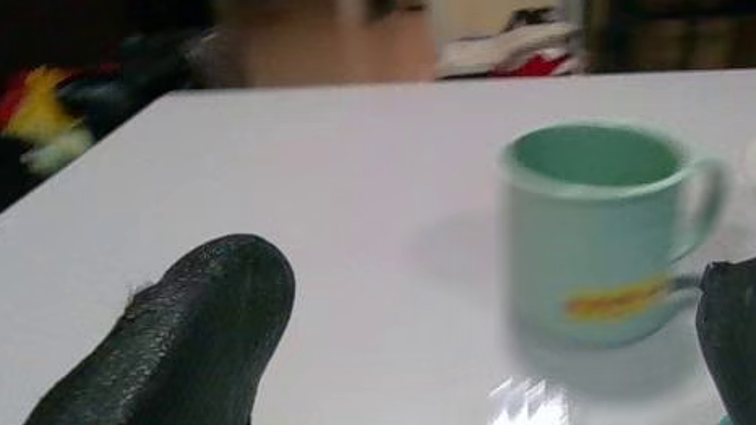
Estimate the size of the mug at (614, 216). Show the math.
Physical size ≈ 10.3 cm
Endpoints: (614, 124), (614, 343)
Size in the image = 343 - 124 = 219 px
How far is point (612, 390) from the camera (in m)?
0.270
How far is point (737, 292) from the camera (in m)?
0.089
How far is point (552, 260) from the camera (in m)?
0.277
